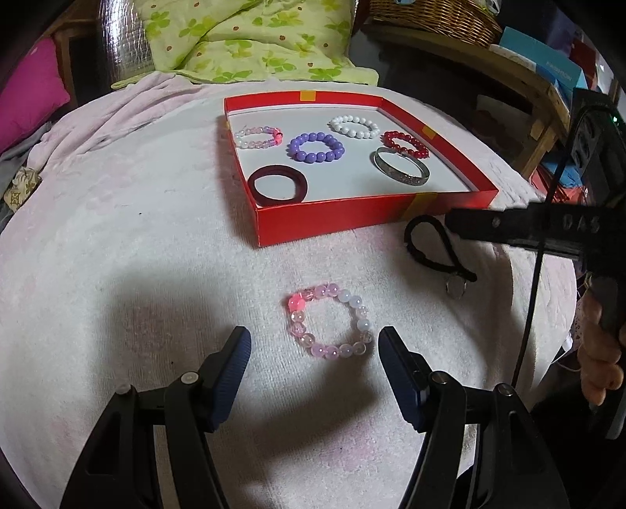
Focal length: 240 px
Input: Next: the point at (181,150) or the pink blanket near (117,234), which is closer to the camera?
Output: pink blanket near (117,234)
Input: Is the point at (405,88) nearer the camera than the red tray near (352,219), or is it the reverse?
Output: red tray near (352,219)
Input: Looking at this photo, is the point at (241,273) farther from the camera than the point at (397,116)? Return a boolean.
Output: False
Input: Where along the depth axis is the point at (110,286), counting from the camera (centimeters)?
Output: 12.8
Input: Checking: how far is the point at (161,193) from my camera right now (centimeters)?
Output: 18.6
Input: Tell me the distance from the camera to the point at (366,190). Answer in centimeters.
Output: 19.5
